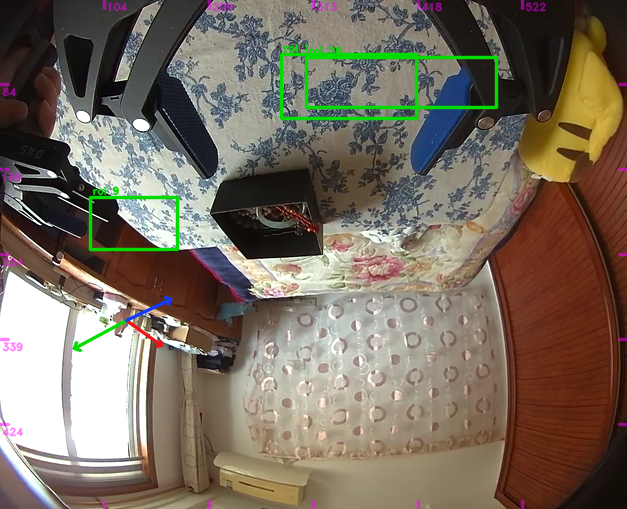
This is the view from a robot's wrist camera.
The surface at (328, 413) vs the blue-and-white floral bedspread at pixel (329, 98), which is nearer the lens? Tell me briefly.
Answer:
Going with the blue-and-white floral bedspread at pixel (329, 98).
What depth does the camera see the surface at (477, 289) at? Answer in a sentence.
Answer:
It's about 1.83 meters away.
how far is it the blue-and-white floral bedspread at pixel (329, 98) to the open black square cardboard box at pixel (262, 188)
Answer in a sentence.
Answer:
They're about 0.13 meters apart.
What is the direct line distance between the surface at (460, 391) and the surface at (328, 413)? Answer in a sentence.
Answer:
I get 1.13 meters.
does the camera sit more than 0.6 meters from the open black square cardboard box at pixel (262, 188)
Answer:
no
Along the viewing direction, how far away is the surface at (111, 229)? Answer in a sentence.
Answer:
That's 1.11 meters.
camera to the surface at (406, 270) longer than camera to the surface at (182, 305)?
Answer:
no
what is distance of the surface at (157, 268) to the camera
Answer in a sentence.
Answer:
It's 1.33 meters away.
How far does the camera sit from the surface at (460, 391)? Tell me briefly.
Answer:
Estimated at 1.45 meters.
